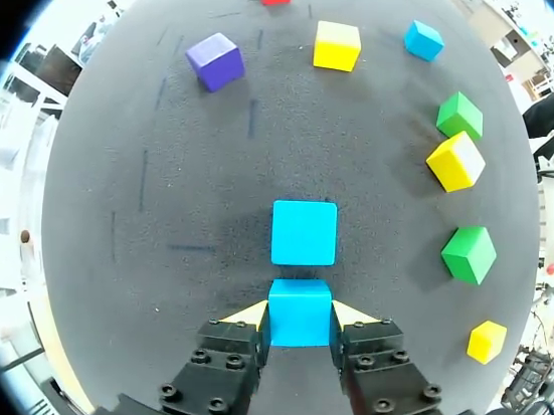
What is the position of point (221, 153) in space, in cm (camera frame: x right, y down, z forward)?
(-3.7, -3.6, 13.4)

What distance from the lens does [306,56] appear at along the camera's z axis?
141 millimetres

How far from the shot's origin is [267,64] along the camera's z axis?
0.14 meters

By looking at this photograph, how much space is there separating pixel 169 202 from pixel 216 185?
3.7 cm

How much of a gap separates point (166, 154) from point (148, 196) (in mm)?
33

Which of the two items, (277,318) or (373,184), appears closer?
(277,318)

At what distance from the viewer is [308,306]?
93 millimetres

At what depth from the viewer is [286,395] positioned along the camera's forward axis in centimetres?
11.4

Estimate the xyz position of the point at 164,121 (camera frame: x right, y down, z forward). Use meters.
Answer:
(-0.089, -0.069, 0.140)

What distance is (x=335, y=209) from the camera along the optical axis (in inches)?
3.84

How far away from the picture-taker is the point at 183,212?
0.13 m

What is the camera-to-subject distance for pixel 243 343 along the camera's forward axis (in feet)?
0.21

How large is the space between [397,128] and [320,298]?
0.13m

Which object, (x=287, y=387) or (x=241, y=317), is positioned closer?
(x=241, y=317)

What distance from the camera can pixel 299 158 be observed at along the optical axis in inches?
5.17

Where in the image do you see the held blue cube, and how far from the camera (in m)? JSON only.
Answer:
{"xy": [299, 326], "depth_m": 0.092}

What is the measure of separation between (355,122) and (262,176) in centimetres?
7.5
